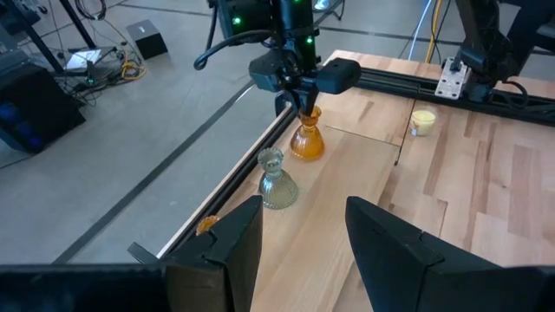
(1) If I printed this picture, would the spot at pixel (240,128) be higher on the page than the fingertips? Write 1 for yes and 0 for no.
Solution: 1.
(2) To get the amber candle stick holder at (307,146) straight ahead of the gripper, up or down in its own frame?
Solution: It's down in the gripper's frame.
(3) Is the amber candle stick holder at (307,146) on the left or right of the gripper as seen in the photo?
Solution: Confirmed: right.
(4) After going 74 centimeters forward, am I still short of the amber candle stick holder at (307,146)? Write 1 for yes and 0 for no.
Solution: 0
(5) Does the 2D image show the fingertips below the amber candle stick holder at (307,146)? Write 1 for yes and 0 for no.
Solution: 1.
